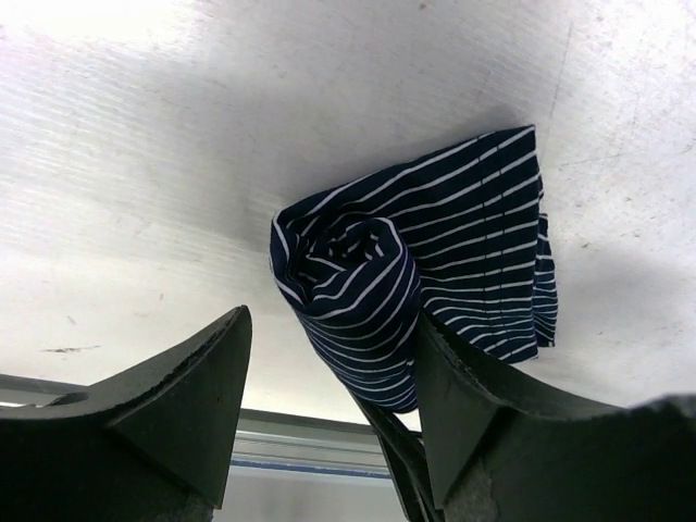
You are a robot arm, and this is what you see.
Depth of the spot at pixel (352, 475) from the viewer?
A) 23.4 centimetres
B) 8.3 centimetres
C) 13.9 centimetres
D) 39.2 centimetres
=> D)
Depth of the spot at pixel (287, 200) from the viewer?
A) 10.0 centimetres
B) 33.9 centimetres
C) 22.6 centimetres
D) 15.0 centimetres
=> D)
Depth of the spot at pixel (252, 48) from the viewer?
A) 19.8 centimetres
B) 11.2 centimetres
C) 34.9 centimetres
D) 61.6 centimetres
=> B)
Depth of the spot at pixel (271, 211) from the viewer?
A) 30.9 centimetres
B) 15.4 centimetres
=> B)
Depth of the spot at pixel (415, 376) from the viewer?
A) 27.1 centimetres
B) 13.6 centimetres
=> B)
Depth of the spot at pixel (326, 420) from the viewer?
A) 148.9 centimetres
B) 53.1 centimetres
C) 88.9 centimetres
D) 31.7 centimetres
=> D)
